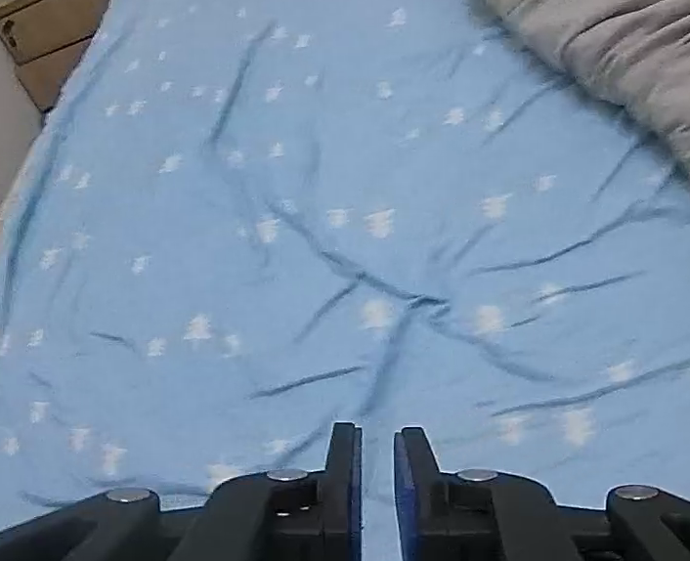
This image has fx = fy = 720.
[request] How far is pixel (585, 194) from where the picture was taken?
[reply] 61.1 cm.
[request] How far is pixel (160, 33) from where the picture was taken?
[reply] 111.5 cm.
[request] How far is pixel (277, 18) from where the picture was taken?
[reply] 102.1 cm.
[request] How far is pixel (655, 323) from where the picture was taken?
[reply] 51.0 cm.
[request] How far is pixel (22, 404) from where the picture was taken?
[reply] 67.1 cm.
